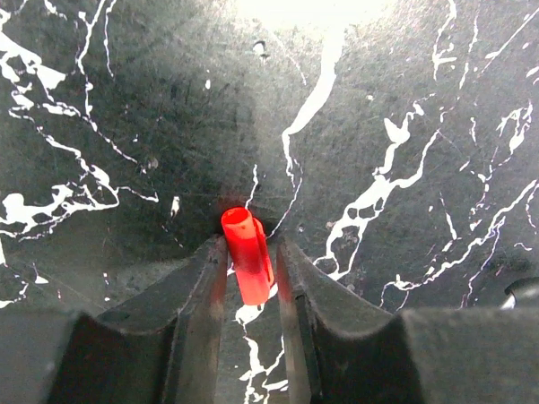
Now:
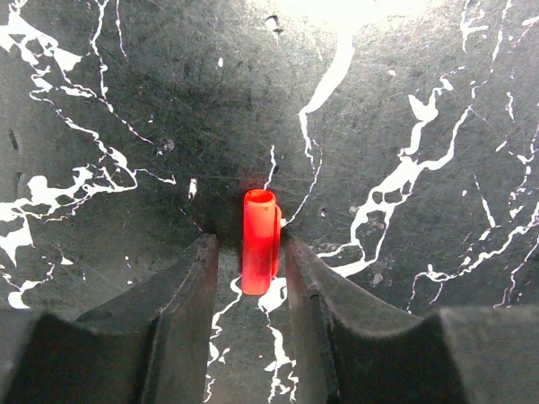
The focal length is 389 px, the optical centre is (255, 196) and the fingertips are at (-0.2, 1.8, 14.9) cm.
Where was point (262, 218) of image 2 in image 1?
[242, 234]
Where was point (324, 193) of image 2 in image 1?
[302, 209]
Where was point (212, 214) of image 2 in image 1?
[193, 230]
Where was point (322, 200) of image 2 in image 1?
[300, 216]
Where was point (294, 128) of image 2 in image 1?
[277, 148]
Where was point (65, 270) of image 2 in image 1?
[39, 289]
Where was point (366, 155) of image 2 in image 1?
[343, 174]
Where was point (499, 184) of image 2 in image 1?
[462, 201]
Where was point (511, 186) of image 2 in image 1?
[472, 202]
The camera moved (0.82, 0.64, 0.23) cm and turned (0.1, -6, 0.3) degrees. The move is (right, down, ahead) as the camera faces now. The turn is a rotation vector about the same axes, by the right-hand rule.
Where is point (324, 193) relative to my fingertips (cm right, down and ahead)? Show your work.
Match in image 1: (302, 209)
Lens distortion: small
Without the rotation = (302, 209) rotated by (-0.1, 6, -0.3) degrees = (344, 210)
Parallax in x = 344 - 324 = 20 px
Pixels from centre = 344 - 255 = 89 px
Depth = (focal length · move right - pixels from centre · move ahead) / parallax = (389 · 0.82 - 89 · 0.23) / 20 = (318.98 - 20.47) / 20 = 298.51 / 20 = 14.9 cm
Right of the camera = (x - centre x) · depth / focal length = (324 - 255) · 14.9 / 389 = 2.6 cm
Down from the camera = (y - centre y) · depth / focal length = (193 - 196) · 14.9 / 389 = -0.1 cm
From the fingertips = (right, down, depth) - fingertips = (2.6, -0.1, 14.9) - (-0.2, 1.8, 14.9) = (2.8, -1.9, 0.0) cm
Between the fingers? maybe
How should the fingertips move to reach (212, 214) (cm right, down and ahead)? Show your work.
Match in image 1: (193, 230)
Lens distortion: small
Without the rotation = (193, 230) rotated by (-0.1, 6, -0.3) degrees = (234, 231)
Parallax in x = 234 - 212 = 22 px
Pixels from centre = 234 - 255 = -21 px
Depth = (focal length · move right - pixels from centre · move ahead) / parallax = (389 · 0.82 - (-21) · 0.23) / 22 = (318.98 - (-4.83)) / 22 = 323.81 / 22 = 14.7 cm
Right of the camera = (x - centre x) · depth / focal length = (212 - 255) · 14.7 / 389 = -1.6 cm
Down from the camera = (y - centre y) · depth / focal length = (214 - 196) · 14.7 / 389 = 0.7 cm
From the fingertips = (right, down, depth) - fingertips = (-1.6, 0.7, 14.7) - (-0.2, 1.8, 14.9) = (-1.4, -1.1, -0.2) cm
Between the fingers? maybe
